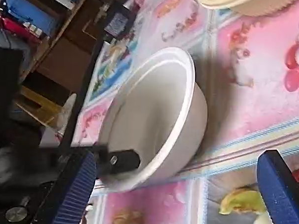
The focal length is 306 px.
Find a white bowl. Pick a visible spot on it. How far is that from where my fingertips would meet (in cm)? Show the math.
Where the fingertips would meet: at (175, 157), depth ≈ 12.9 cm
White bowl: at (161, 109), depth ≈ 28.4 cm
Forward = object depth - fingertip depth = 28.4 - 12.9 = 15.5 cm
Right of the fingertips ≈ -1.2 cm
Down from the fingertips ≈ -0.3 cm
Total distance = √(forward² + right² + down²) = √(15.5² + (-1.2)² + (-0.3)²) = 15.5 cm
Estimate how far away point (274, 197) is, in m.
0.09
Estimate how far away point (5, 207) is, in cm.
13.7
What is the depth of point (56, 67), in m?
1.64
